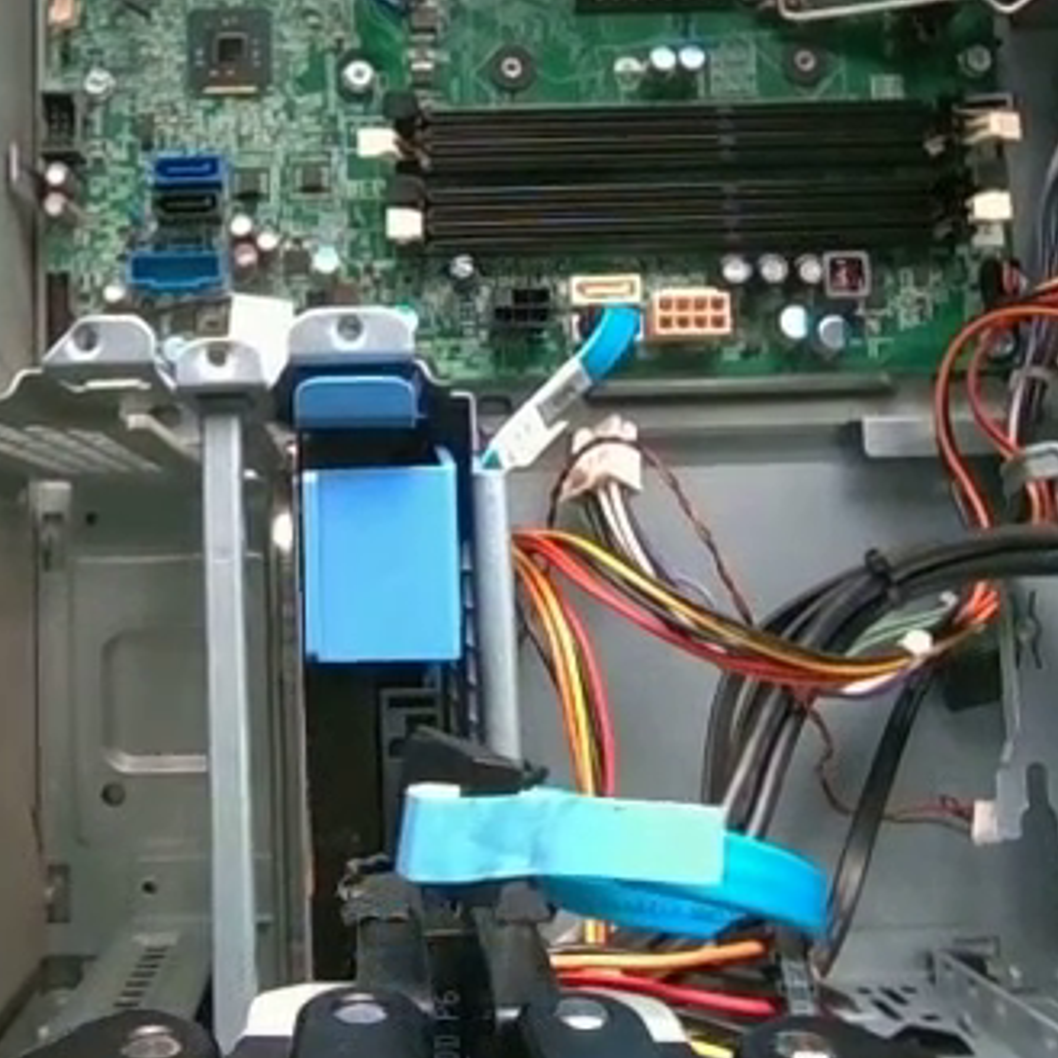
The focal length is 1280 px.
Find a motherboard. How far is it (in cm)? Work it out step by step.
Location: (416, 33)
Edge pixels: (46, 25), (992, 25)
Apparent span = 992 - 46 = 946 px
Actual span ~ 24.4 cm
Depth = focal length * actual span / apparent span = 1280 * 24.4 / 946 = 33.0 cm
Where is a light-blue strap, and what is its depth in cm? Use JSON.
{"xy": [660, 869], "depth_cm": 14.7}
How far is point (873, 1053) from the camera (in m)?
0.105
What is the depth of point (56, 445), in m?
0.246
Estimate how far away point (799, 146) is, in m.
0.321
